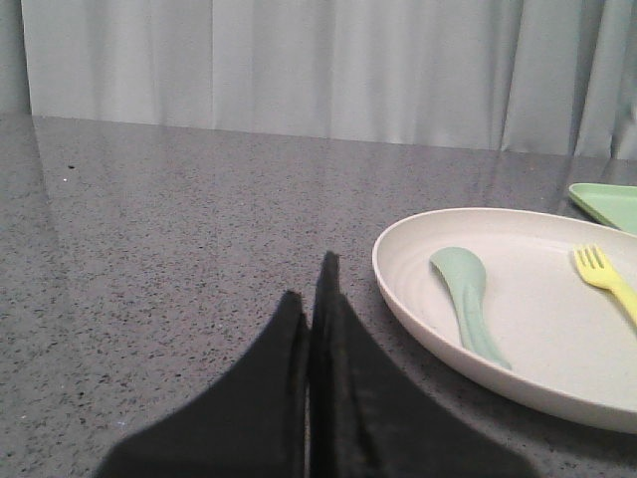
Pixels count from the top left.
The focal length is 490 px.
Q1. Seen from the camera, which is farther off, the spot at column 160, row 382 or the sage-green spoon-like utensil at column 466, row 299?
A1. sage-green spoon-like utensil at column 466, row 299

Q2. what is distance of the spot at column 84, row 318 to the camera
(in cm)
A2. 27.9

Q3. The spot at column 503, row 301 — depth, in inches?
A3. 12.7

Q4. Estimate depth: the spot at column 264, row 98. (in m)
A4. 0.746

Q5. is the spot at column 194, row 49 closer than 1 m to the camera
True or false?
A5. true

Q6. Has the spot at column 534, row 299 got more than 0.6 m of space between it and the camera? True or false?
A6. false

